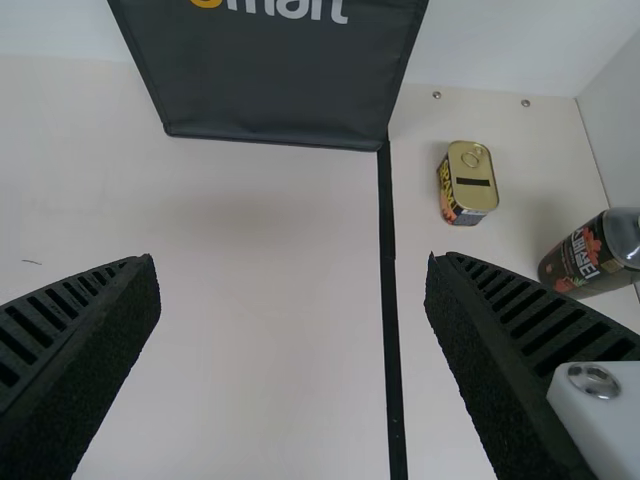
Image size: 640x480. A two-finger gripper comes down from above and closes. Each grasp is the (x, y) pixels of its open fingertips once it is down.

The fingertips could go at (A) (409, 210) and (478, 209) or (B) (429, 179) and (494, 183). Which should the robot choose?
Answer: B

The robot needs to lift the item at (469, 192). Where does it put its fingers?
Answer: [[432, 187], [496, 215]]

